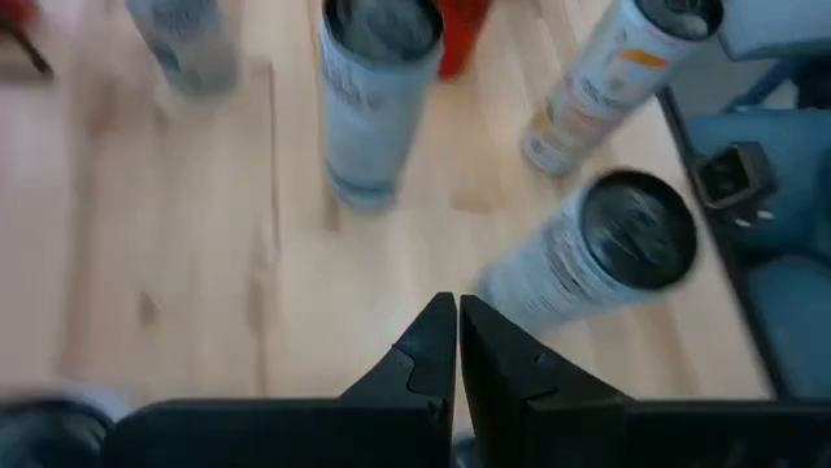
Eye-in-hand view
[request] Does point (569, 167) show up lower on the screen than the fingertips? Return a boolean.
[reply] False.
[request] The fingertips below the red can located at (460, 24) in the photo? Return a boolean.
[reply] True.
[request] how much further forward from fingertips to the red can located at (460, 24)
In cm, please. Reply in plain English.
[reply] Ignoring sideways offset, the red can located at (460, 24) is ahead of the fingertips along the approach axis by 25.9 cm.
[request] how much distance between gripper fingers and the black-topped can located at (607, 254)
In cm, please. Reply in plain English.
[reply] The distance separating the black-topped can located at (607, 254) from the fingertips is 8.8 cm.
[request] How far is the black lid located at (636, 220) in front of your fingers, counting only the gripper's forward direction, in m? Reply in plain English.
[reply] The remaining forward travel before the fingers are even with the black lid located at (636, 220) is 0.071 m.
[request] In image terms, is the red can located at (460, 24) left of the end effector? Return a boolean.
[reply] false
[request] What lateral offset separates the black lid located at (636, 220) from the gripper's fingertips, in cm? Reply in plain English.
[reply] Measured sideways from the fingers, the position of the black lid located at (636, 220) is 8.0 cm right.
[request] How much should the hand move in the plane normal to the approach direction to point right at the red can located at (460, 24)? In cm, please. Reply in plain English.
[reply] The sideways and vertical offset from the gripper's axis to the red can located at (460, 24) is 2.0 cm right and 10.0 cm up.
